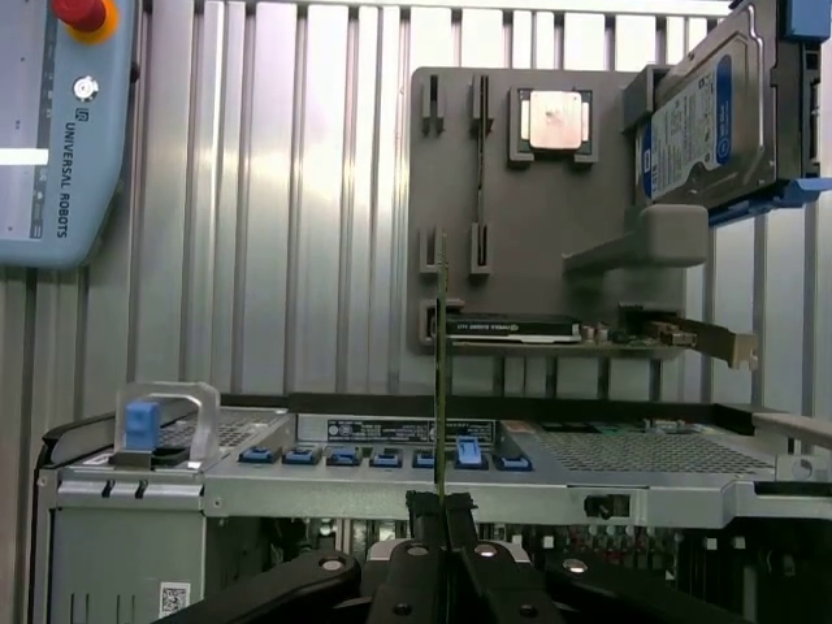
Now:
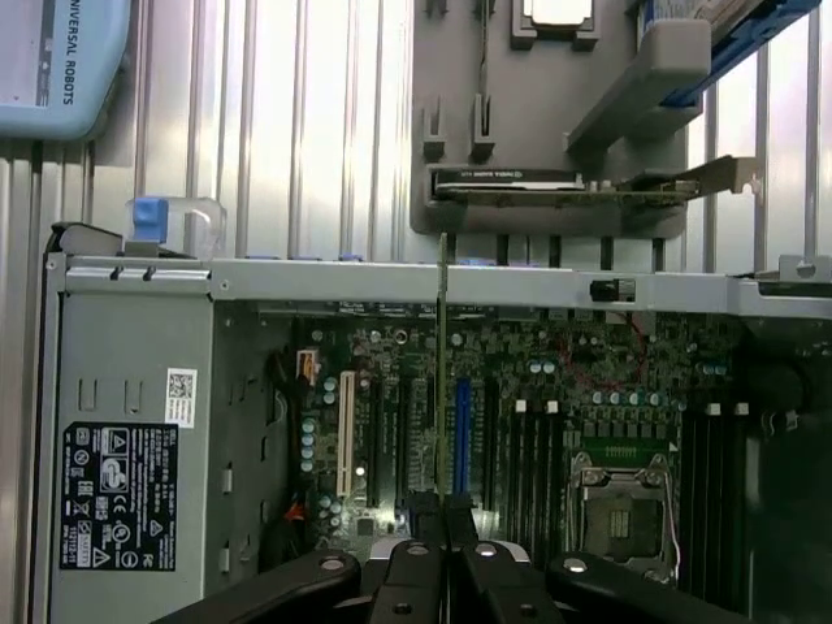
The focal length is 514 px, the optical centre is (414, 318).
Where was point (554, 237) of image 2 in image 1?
[551, 357]
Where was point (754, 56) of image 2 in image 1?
hidden
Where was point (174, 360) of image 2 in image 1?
[167, 574]
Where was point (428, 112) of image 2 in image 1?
[424, 236]
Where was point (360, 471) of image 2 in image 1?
hidden
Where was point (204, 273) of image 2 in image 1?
[197, 488]
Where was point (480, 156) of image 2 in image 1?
[477, 280]
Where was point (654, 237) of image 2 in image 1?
[652, 358]
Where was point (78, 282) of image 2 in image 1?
[70, 499]
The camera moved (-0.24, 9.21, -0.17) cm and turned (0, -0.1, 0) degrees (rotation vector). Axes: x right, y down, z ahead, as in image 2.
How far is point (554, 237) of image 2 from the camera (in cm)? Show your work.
Same point in image 1: (551, 357)
Lens distortion: small
Corrected for the turn = (551, 357) rotated by (0, 0.1, 0) degrees = (552, 357)
Parallax in y = 357 - 237 = 120 px
Pixels from centre = 357 - 318 = 39 px
Depth = (focal length × move down - pixels from centre × move ahead) / parallax = (514 × 9.21 - 39 × (-0.17)) / 120 = (4733.94 - (-6.63)) / 120 = 4740.57 / 120 = 39.5 cm
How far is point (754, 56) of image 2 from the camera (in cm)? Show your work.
Same point in image 1: hidden, so can't triangulate
Depth by eye ≈ 39.5 cm
